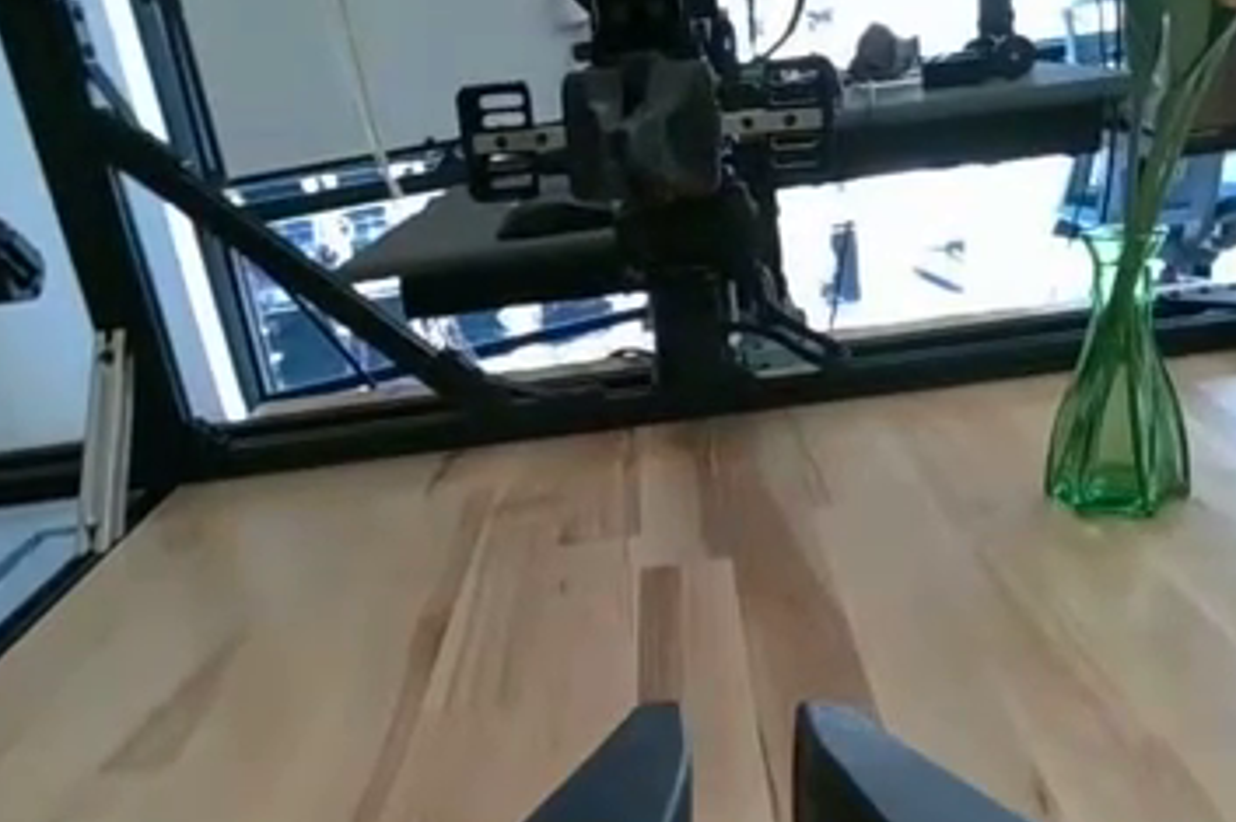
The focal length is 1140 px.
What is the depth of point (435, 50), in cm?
330.2
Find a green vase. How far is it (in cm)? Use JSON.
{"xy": [1118, 466], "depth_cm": 53.3}
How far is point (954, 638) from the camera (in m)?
0.456
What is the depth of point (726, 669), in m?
0.455
